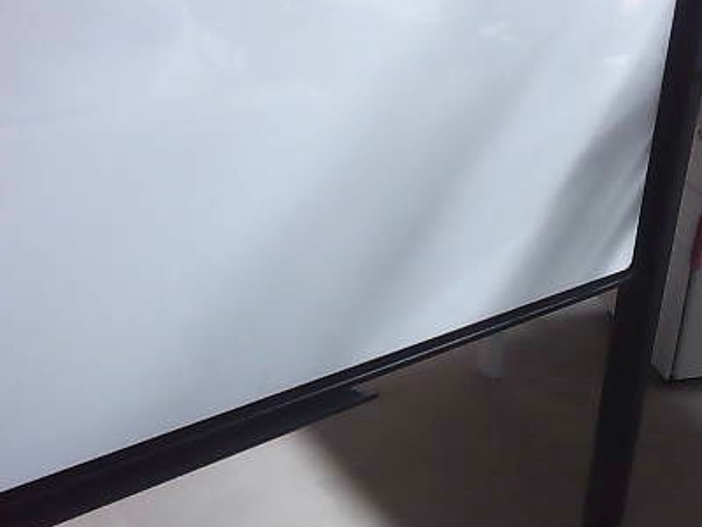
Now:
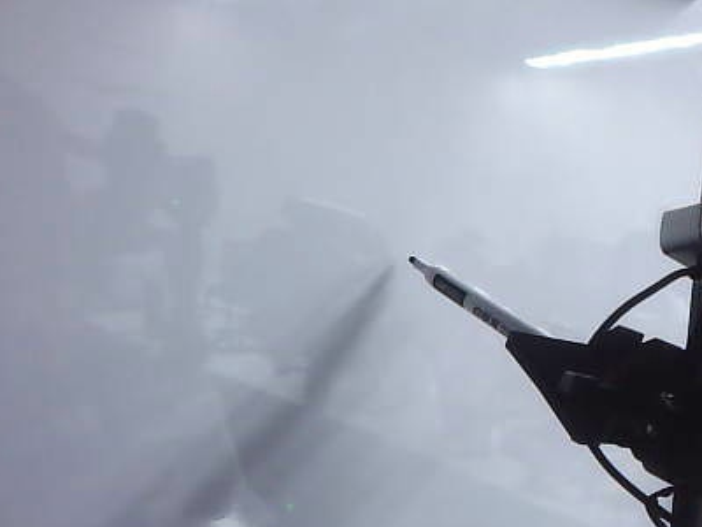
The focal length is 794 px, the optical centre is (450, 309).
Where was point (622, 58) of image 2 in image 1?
out of view
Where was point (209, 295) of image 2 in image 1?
out of view
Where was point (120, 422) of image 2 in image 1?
out of view
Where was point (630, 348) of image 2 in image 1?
moved
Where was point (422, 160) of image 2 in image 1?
out of view
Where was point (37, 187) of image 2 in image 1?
out of view
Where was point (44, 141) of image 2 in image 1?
out of view
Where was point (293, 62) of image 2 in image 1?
out of view
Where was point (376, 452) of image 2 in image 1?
out of view
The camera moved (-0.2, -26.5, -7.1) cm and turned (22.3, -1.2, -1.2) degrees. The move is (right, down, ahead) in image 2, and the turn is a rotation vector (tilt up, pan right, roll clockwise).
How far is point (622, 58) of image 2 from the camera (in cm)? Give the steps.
Match in image 1: out of view, so can't triangulate
Depth by eye ~ 63.7 cm
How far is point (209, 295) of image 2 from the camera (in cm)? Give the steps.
Match in image 1: out of view, so can't triangulate
Depth by eye ~ 42.4 cm
